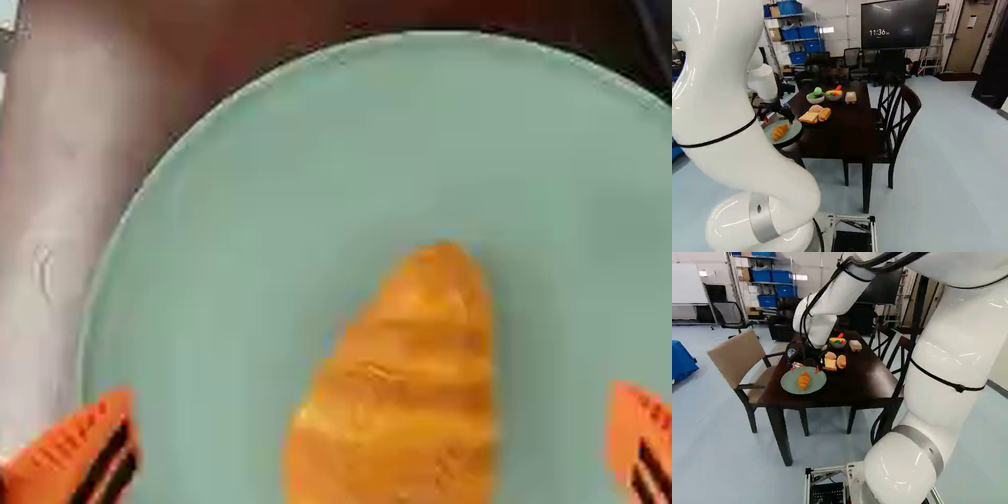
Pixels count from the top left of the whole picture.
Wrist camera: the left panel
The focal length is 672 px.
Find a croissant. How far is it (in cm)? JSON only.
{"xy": [400, 460], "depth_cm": 19.9}
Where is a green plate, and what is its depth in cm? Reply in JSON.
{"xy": [628, 181], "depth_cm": 20.9}
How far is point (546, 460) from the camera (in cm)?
22.0
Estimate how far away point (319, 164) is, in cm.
24.2
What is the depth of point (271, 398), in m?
0.25
